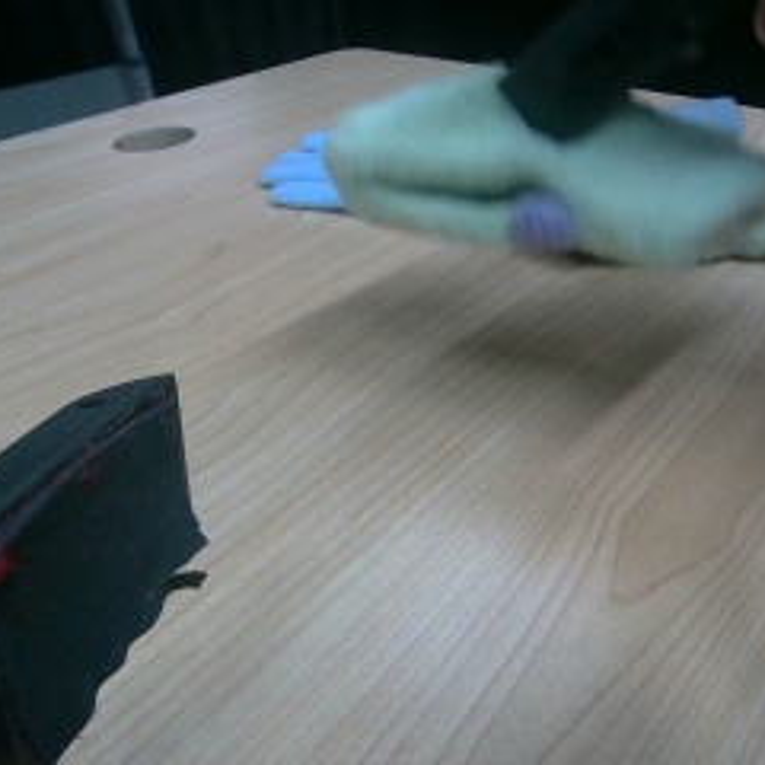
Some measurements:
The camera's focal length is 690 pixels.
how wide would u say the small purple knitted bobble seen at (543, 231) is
The small purple knitted bobble seen at (543, 231) measures 1.6 cm across.
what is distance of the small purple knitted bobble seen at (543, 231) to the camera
From where the picture was taken, the small purple knitted bobble seen at (543, 231) is about 17.1 cm away.
